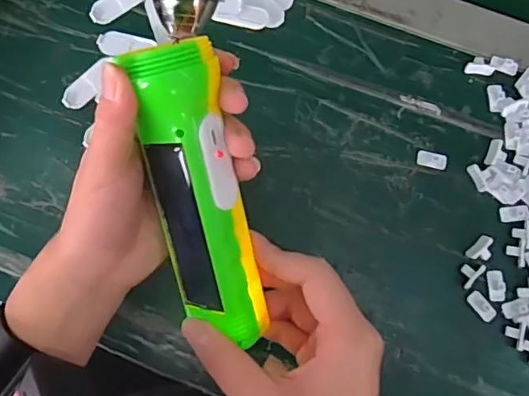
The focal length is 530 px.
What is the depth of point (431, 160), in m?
0.387
